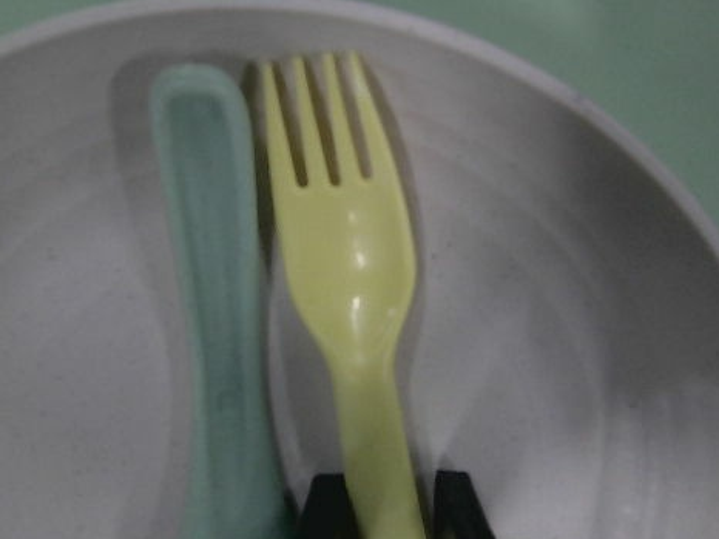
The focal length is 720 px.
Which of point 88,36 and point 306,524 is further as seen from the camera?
point 306,524

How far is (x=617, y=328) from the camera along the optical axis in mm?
149

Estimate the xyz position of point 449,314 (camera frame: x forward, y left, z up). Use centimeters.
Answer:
(14.7, -1.8, -0.9)

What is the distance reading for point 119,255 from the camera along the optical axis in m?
0.138

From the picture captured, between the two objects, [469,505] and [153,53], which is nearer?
[153,53]

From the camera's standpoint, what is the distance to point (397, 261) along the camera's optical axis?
0.138 m

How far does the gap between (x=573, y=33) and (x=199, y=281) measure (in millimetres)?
86

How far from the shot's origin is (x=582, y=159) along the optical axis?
0.449ft

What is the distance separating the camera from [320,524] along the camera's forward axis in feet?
0.441

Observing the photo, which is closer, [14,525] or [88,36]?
[88,36]

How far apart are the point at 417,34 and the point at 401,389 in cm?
7.1

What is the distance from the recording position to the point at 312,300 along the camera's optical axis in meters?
0.137

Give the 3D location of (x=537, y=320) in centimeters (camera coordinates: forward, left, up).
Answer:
(14.8, -3.7, -1.0)

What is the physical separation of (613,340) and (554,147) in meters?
0.043

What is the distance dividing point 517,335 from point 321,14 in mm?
75

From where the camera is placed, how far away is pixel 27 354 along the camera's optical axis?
14.0 cm

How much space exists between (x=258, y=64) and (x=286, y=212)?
0.027 meters

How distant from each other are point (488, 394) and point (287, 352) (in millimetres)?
43

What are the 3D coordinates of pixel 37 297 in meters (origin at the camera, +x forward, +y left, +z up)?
(0.137, 0.062, -0.005)

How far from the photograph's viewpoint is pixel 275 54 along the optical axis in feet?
0.409

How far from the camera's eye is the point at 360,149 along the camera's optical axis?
0.134m
